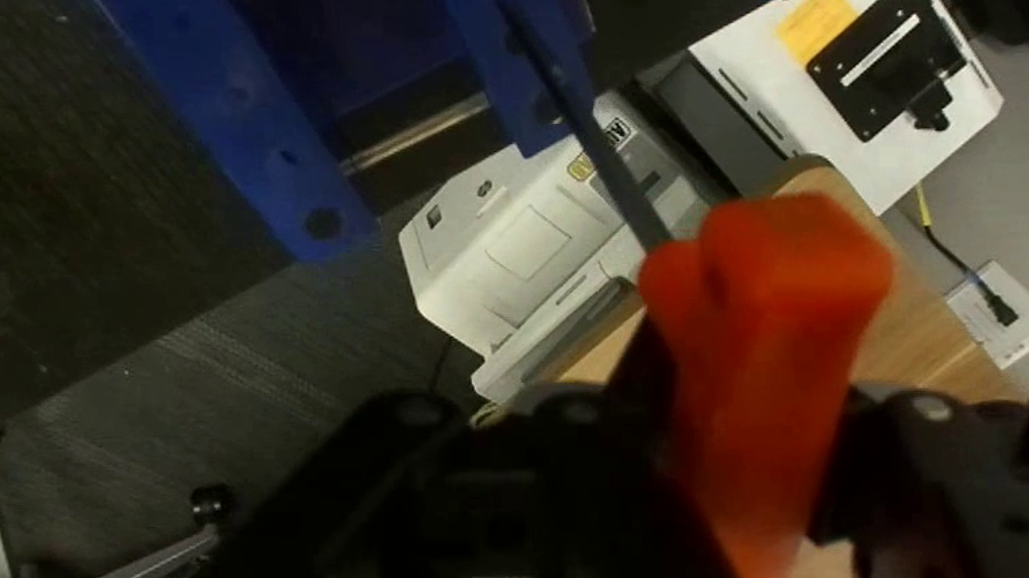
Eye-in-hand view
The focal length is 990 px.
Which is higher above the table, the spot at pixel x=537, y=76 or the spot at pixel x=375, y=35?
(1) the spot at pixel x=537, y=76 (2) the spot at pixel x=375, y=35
(1) the spot at pixel x=537, y=76
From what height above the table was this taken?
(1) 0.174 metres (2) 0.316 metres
(2) 0.316 metres
